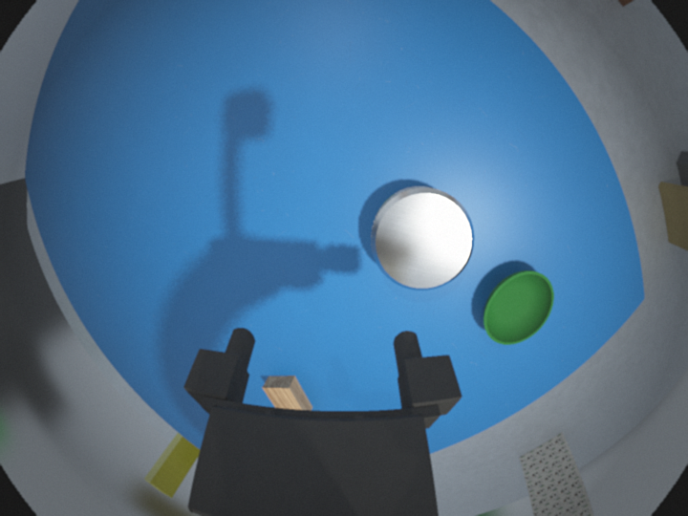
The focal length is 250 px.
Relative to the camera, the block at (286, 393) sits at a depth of 286 mm.
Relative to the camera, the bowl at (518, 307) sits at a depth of 218 mm.
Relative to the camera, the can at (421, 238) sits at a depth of 185 mm.
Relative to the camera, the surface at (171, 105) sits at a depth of 212 mm.
